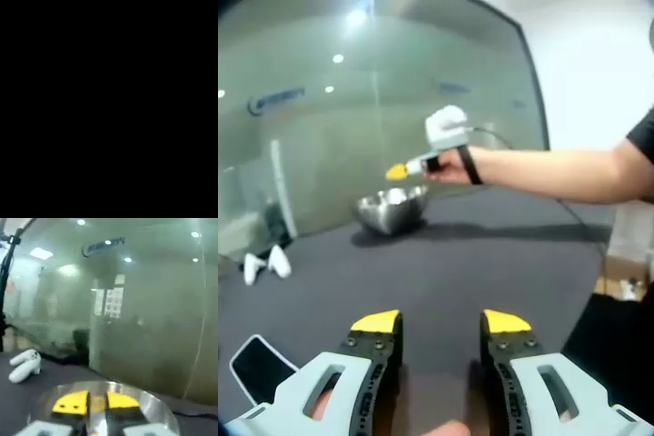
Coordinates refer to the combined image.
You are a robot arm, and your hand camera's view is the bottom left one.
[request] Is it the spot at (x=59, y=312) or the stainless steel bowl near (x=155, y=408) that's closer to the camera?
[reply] The stainless steel bowl near (x=155, y=408)
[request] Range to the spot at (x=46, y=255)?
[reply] 0.794 m
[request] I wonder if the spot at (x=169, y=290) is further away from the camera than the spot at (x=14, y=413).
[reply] Yes
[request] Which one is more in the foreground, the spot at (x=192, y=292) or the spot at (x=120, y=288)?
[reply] The spot at (x=192, y=292)
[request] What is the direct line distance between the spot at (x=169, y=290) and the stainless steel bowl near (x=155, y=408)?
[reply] 0.325 m
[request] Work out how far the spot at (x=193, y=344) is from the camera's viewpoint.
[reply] 0.323 m
